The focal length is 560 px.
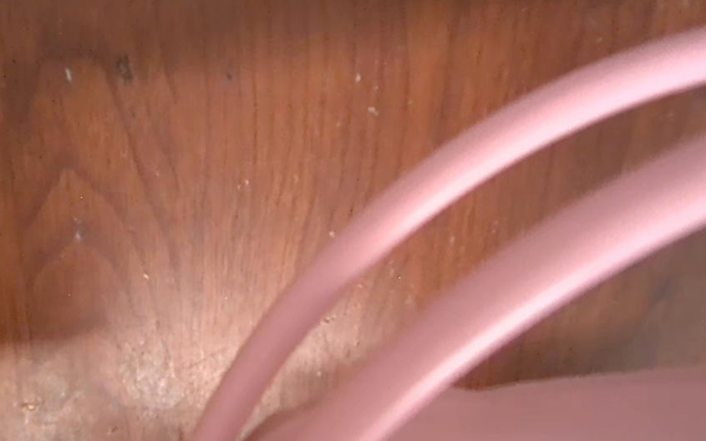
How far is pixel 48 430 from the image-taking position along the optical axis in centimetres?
12.2

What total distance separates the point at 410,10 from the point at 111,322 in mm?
101

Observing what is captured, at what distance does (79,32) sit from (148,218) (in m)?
0.041

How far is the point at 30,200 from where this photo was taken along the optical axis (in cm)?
11.2

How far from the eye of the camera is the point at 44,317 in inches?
4.62

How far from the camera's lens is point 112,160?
120 millimetres

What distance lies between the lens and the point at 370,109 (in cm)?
15.1

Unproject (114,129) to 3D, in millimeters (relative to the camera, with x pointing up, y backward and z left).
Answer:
(19, -119, 53)

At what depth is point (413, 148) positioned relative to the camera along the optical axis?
160 millimetres

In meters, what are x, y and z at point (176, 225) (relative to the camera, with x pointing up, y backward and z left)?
(-0.001, -0.130, 0.042)

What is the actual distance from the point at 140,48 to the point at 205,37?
0.58 inches

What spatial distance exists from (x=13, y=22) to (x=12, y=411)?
0.275 ft

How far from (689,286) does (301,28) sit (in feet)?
0.527

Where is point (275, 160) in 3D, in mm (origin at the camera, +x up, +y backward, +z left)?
(13, -141, 20)

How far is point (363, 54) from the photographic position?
0.147m

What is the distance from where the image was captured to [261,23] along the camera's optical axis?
133 mm

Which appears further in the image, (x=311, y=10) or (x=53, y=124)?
(x=311, y=10)

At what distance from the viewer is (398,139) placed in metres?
0.158
